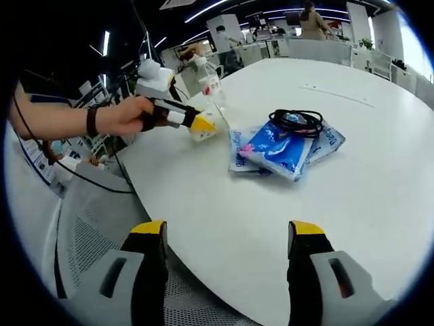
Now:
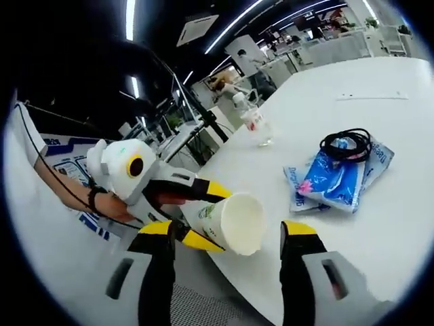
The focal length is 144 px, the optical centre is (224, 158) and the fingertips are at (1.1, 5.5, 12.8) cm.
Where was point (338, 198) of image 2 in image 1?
[279, 164]
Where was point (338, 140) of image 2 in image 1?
[289, 115]
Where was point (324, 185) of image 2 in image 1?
[266, 149]
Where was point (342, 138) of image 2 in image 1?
[293, 114]
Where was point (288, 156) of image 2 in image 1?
[236, 123]
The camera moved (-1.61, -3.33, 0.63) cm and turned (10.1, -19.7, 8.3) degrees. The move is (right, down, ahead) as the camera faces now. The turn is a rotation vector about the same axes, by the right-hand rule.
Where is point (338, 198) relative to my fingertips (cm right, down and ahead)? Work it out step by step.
In image 1: (279, 164)
Lens distortion: too large to triangulate
Depth ≈ 14.8 cm
Right of the camera ≈ 15.9 cm
Down from the camera ≈ 5.6 cm
Offset = (right, down, depth) - fingertips = (15.9, 5.6, 14.8) - (1.1, 5.5, 12.8) = (14.8, 0.1, 2.0) cm
Between the fingers? no
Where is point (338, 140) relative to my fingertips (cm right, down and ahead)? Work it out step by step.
In image 1: (289, 115)
Lens distortion: too large to triangulate
Depth ≈ 19.7 cm
Right of the camera ≈ 20.7 cm
Down from the camera ≈ -3.3 cm
Offset = (right, down, depth) - fingertips = (20.7, -3.3, 19.7) - (1.1, 5.5, 12.8) = (19.6, -8.8, 6.9) cm
Between the fingers? no
